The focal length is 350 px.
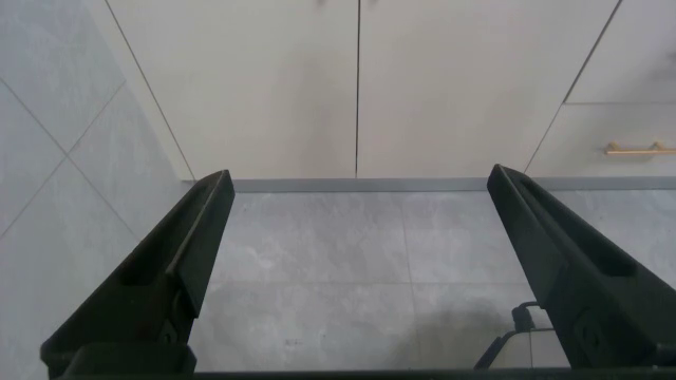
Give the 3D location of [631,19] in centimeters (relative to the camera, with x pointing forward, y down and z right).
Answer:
(56.8, -29.0, 49.4)

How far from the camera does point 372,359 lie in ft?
2.380

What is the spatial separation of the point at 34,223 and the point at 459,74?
0.733 meters

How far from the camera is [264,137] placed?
78.3cm

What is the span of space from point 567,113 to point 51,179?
0.950m

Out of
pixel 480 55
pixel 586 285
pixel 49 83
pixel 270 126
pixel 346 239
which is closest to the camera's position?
pixel 586 285

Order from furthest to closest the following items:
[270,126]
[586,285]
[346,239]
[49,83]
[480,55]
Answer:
[346,239] > [270,126] > [480,55] > [49,83] > [586,285]

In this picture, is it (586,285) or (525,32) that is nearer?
(586,285)

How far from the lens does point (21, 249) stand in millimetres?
447

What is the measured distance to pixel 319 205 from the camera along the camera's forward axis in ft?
3.242

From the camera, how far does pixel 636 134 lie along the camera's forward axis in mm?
764

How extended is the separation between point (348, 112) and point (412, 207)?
1.266 ft

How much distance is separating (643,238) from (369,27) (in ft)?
3.017

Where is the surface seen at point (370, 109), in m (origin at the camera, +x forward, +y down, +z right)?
(0.715, -0.173, 0.067)

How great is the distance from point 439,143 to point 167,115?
24.06 inches

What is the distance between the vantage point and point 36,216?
46.9 cm

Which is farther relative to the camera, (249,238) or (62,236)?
(249,238)

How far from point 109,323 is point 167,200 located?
0.846 m

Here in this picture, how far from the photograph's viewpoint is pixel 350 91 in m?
0.682

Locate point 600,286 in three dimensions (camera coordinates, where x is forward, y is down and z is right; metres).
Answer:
(0.073, 0.021, 0.057)

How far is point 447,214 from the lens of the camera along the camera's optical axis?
962 millimetres

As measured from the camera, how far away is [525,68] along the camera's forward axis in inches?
25.16

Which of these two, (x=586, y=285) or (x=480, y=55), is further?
(x=480, y=55)
